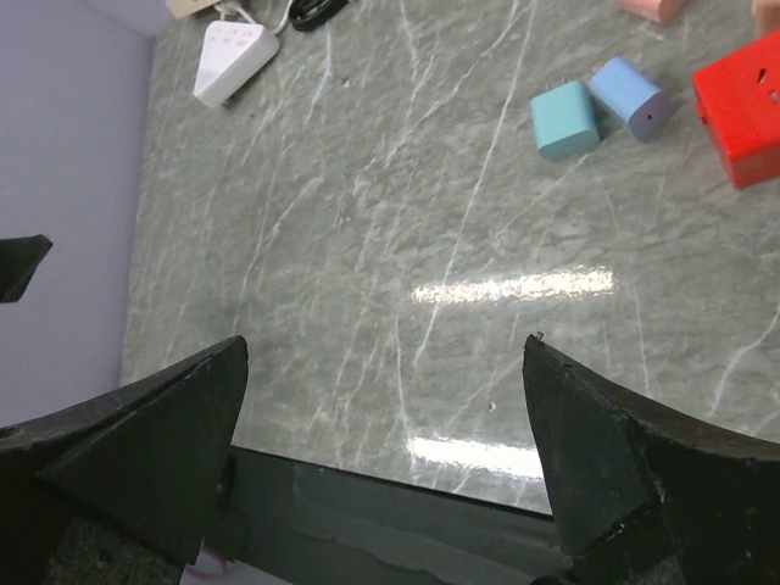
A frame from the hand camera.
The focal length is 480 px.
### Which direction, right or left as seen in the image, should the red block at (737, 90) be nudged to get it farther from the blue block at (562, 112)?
Right

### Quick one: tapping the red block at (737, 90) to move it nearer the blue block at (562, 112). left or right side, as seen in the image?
Right

